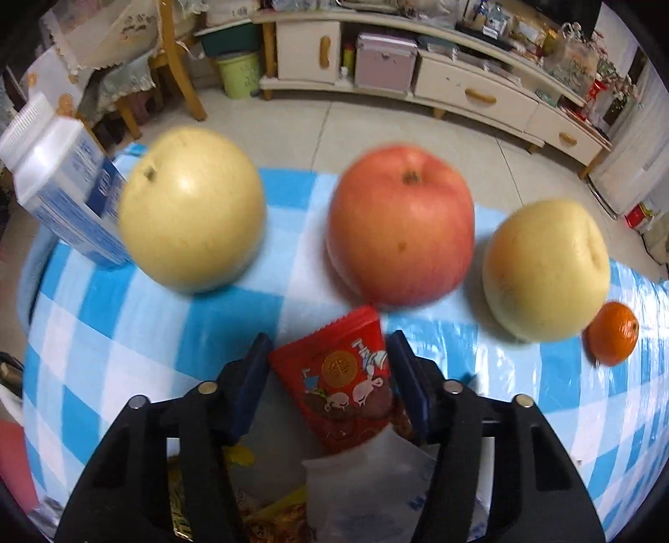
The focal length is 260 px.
1. is the red snack wrapper near (x=343, y=380) nearer to camera compared to the surface at (x=270, y=117)
Reply YES or NO.
YES
2. is the surface at (x=264, y=98) nearer to camera compared to the surface at (x=267, y=453)
Reply YES or NO.
NO
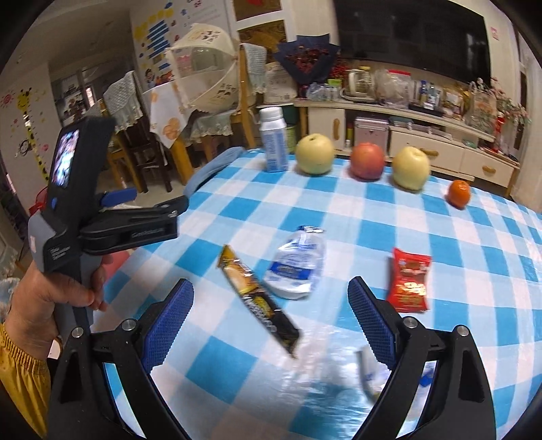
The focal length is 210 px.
3. is the white milk bottle near (x=273, y=138) nearer to camera compared to the flattened plastic bottle near (x=296, y=262)
Reply YES or NO.
NO
4. is the surface at (x=364, y=132) nearer to camera compared to the red snack packet near (x=408, y=279)
Reply YES or NO.
NO
